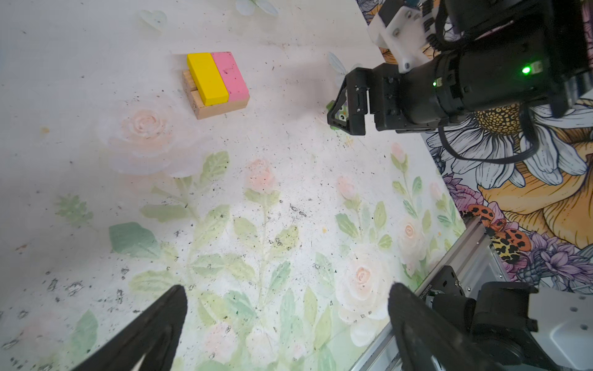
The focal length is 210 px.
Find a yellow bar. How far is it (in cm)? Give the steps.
Location: (204, 72)
Endpoints: (195, 83), (219, 73)
Size in the image = √((219 − 195)² + (83 − 73)²) = 26 px
True size ≈ 3.3 cm
Depth = focal length × true size ÷ size in the image = 210 × 3.3 ÷ 26 = 26.7 cm
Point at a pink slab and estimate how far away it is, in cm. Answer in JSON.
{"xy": [233, 81], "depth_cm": 27.5}
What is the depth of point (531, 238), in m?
0.48
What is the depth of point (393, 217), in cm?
40.4
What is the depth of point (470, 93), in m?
0.17
